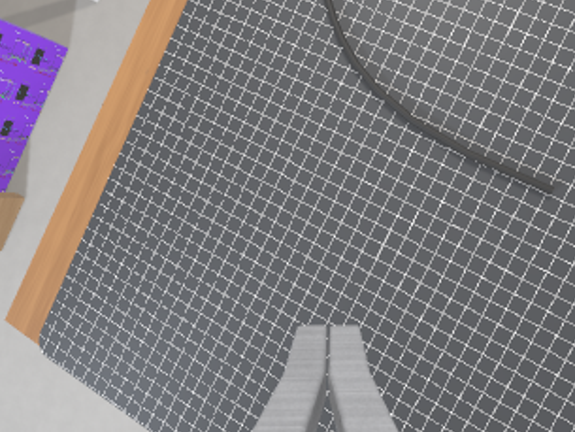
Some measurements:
Please report the distance between the lens and the surface at 570,249. No need to be exact.

9 inches

Which of the two, the surface at 449,419 or the surface at 138,183, is further from the camera?

The surface at 138,183

Is it the surface at 447,17 or the surface at 178,17 that's closer to the camera?

The surface at 447,17

Checking: how far is the surface at 262,183 from my camera right now? No need to be exact.

12 inches

Distance of the surface at 238,287 from the lens? No need to be exact.

13 inches

Taking depth into account, what's the distance between the surface at 178,17 and the surface at 447,17? No need to be exact.

9 inches

How far is the surface at 262,183 away from the surface at 238,287? No need to be exact.

3 inches

